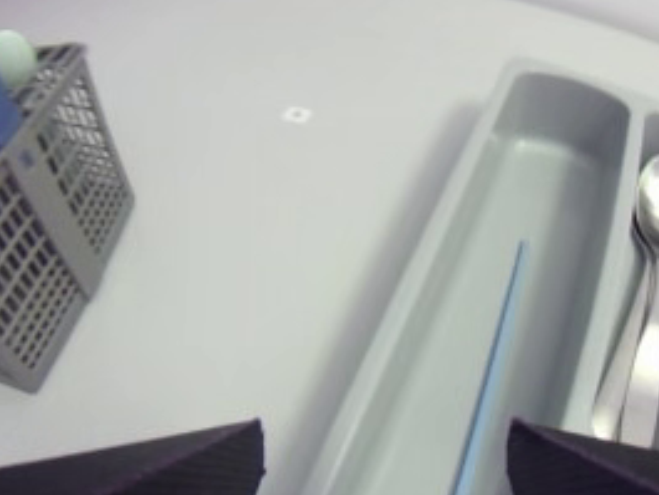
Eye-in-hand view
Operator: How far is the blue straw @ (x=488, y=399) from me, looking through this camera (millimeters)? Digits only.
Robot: 249
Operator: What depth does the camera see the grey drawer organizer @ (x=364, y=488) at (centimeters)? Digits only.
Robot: 22.5
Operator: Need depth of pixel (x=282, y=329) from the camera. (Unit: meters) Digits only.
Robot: 0.287
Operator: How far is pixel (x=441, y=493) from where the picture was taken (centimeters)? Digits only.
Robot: 22.4
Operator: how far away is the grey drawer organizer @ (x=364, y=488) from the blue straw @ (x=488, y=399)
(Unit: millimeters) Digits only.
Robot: 72
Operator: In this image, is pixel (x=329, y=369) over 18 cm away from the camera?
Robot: Yep
